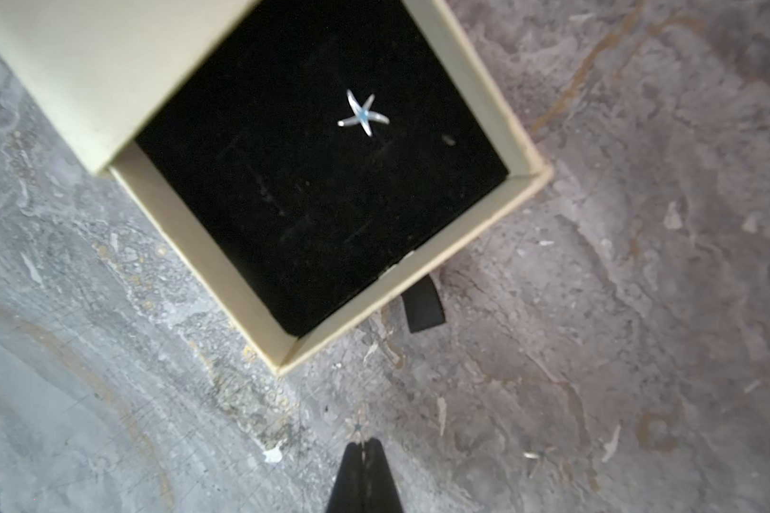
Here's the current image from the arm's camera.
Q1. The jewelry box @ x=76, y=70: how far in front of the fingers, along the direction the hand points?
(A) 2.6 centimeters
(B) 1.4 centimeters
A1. B

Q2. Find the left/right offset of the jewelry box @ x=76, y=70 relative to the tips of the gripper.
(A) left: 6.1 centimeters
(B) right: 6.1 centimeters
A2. A

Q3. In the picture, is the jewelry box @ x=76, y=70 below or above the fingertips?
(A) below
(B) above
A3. B

